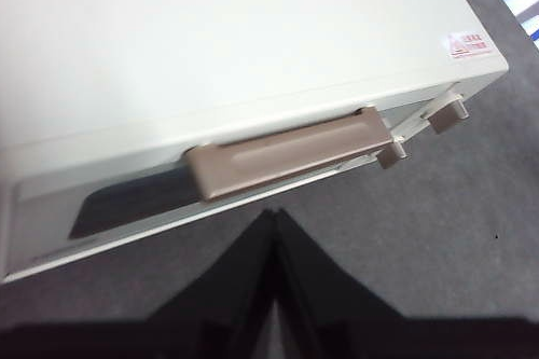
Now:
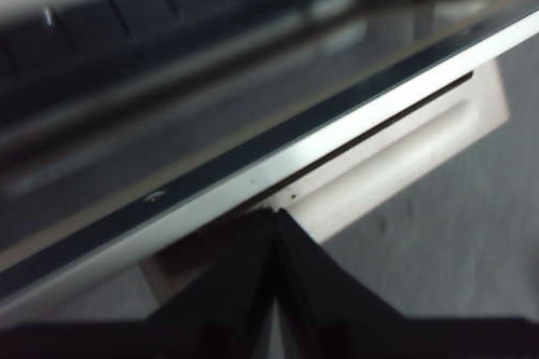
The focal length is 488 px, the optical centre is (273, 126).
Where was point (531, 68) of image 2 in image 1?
[433, 221]
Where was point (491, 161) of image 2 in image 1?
[404, 286]
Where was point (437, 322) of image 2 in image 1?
on the gripper
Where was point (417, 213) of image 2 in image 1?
hidden
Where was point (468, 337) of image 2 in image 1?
on the gripper
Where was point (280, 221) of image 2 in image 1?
on the gripper
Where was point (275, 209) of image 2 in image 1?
on the gripper
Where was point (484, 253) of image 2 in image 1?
out of view
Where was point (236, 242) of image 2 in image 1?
on the gripper
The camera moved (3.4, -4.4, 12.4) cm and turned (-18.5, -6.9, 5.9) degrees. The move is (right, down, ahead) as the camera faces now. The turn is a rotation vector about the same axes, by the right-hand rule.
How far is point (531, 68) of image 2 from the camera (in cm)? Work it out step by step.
Same point in image 1: (433, 221)
Lens distortion: small
With the camera's turn undone = (433, 221) rotated by (18.5, 6.9, -5.9) degrees = (502, 42)
Disparity in x = 502 - 531 = -29 px
Pixels from centre = 502 - 273 = 229 px
Depth = (focal length * move right - pixels from centre * move ahead) / disparity = (488 * 3.4 - 229 * 12.4) / (-29) = (1659.2 - 2839.6) / (-29) = -1180.4 / (-29) = 40.7 cm
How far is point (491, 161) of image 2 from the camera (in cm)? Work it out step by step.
Same point in image 1: (404, 286)
Lens distortion: small
With the camera's turn undone = (404, 286) rotated by (18.5, 6.9, -5.9) degrees = (470, 109)
Disparity in y = 109 - 161 = -52 px
Pixels from centre = 109 - 126 = -17 px
Depth = (focal length * move down - pixels from centre * move ahead) / disparity = (488 * (-4.4) - (-17) * 12.4) / (-52) = (-2147.2 - (-210.8)) / (-52) = -1936.4 / (-52) = 37.2 cm
